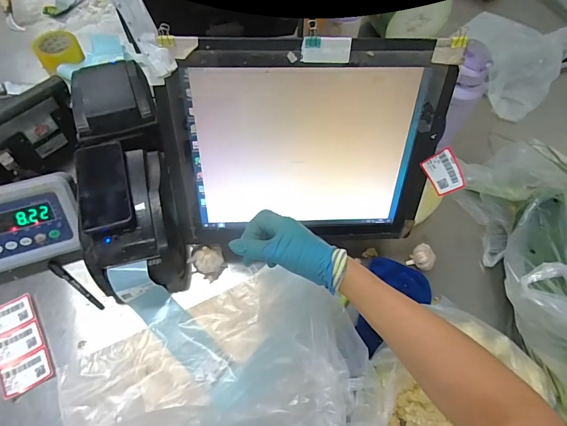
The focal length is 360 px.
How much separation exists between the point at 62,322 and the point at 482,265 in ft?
2.59

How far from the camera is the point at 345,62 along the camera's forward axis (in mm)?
473

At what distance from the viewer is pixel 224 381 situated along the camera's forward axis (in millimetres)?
584

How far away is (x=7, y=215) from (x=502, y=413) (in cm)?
74.7

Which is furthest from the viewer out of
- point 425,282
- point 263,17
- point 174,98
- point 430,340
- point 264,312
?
point 263,17

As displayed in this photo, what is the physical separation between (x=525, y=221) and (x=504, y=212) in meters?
0.10

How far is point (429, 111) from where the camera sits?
52.1cm

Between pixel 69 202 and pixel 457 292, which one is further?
pixel 457 292

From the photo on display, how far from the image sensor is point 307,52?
463 millimetres

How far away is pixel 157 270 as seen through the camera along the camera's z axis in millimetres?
605

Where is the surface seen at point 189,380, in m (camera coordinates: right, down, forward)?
(-0.152, 0.271, 0.587)

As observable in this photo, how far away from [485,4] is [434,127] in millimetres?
971

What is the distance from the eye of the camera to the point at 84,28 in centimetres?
104.3

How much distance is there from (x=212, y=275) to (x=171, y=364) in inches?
6.38

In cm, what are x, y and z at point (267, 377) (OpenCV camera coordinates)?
(-2.5, 25.5, 56.1)

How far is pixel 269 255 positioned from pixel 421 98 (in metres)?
0.31

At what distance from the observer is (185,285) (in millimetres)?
690

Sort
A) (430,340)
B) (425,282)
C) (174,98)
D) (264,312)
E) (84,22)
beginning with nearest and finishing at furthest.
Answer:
(430,340) → (174,98) → (264,312) → (425,282) → (84,22)

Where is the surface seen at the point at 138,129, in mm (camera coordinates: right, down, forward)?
(-277, -159, 692)

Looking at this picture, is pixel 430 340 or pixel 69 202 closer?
pixel 430 340

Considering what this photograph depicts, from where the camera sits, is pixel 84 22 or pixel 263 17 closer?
pixel 263 17

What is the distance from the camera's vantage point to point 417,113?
528mm

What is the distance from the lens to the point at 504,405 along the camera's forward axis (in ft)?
1.02
